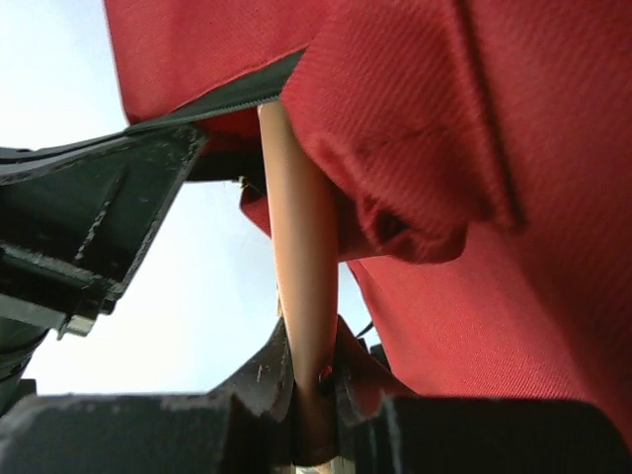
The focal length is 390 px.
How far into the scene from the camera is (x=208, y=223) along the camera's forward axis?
73.0 centimetres

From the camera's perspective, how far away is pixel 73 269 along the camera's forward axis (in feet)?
0.52

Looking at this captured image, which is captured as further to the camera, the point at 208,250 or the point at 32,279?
the point at 208,250

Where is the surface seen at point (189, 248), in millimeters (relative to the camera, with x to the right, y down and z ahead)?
(-250, 14, 739)

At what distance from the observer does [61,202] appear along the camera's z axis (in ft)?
0.51

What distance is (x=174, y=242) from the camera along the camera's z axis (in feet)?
2.40

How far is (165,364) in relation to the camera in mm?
793

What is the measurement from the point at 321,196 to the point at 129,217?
9.8cm

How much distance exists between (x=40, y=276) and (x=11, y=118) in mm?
677

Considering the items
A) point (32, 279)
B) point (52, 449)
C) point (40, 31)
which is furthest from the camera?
point (40, 31)

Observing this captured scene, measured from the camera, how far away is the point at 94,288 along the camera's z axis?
0.16 metres

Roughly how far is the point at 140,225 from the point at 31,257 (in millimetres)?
43

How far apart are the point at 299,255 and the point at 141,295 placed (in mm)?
735

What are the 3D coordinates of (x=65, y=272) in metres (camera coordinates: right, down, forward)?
(-0.105, 0.013, 0.157)

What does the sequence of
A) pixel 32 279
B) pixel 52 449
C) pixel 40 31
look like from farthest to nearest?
pixel 40 31
pixel 32 279
pixel 52 449

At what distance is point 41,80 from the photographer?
2.096 feet

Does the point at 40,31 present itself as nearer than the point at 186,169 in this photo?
No

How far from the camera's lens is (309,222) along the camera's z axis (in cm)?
10.8

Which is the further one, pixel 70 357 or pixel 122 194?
pixel 70 357

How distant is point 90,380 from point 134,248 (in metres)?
0.78

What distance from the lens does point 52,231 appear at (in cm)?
15.5

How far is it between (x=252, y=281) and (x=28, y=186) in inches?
24.69

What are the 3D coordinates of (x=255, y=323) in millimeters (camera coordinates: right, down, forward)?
(-133, 169, 794)
